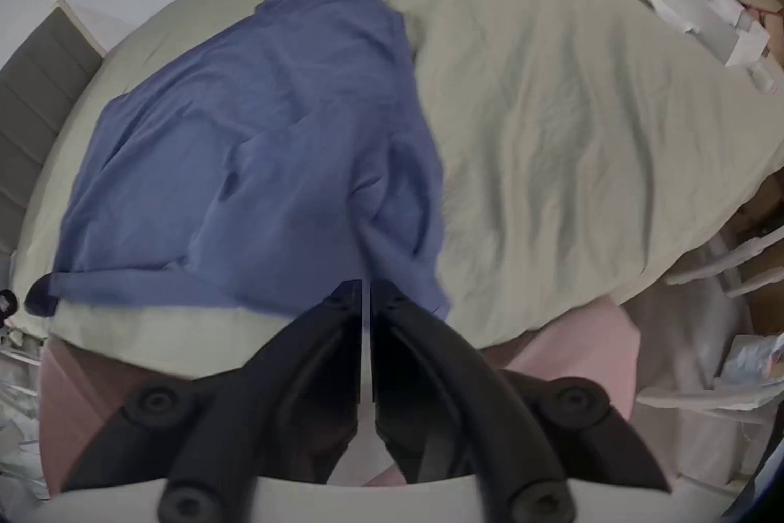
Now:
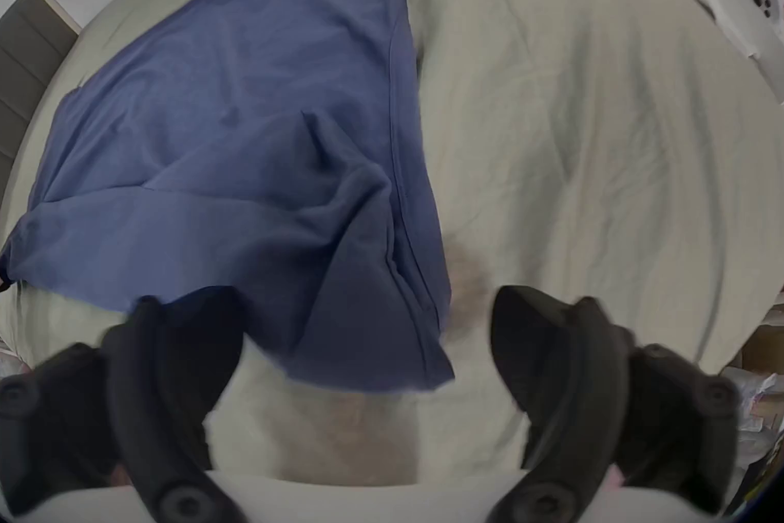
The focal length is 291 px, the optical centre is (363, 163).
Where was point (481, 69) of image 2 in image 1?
[454, 59]
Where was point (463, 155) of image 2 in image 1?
[444, 105]
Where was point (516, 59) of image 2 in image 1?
[477, 52]
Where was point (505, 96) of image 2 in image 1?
[469, 73]
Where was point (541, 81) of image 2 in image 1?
[494, 63]
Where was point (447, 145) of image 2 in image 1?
[434, 100]
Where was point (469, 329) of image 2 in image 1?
[457, 195]
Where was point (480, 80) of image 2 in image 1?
[454, 65]
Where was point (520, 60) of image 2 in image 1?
[480, 52]
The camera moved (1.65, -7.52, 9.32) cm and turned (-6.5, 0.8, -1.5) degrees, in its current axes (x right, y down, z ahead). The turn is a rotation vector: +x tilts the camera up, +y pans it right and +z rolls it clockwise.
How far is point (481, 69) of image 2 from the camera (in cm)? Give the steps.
Same point in image 1: (454, 59)
Lens distortion: too large to triangulate
Depth ≈ 17.8 cm
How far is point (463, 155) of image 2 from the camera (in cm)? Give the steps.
Same point in image 1: (444, 105)
Lens distortion: small
Corrected for the turn = (444, 105) rotated by (6.5, -0.8, 1.5) degrees = (444, 72)
Disparity in y = 72 - 155 = -83 px
Pixels from centre = 72 - 163 = -91 px
Depth = (focal length · move down - pixels from centre · move ahead) / disparity = (291 · (-7.52) - (-91) · 9.32) / (-83) = (-2188.32 - (-848.12)) / (-83) = -1340.2 / (-83) = 16.1 cm
